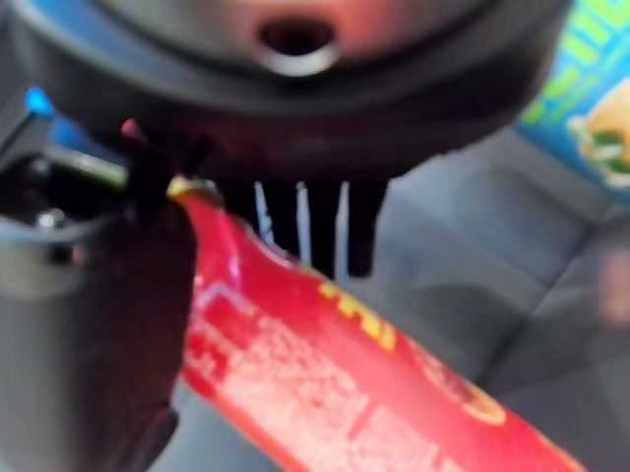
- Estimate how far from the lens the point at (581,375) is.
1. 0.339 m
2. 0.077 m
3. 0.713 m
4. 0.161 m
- 4. 0.161 m
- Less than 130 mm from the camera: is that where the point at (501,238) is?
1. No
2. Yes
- 1. No
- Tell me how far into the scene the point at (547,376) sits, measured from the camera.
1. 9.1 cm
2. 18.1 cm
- 2. 18.1 cm
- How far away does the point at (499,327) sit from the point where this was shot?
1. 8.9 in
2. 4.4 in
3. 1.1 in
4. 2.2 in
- 1. 8.9 in
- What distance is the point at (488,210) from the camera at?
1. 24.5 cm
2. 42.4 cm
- 1. 24.5 cm
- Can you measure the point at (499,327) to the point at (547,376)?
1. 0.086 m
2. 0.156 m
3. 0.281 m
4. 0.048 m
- 4. 0.048 m
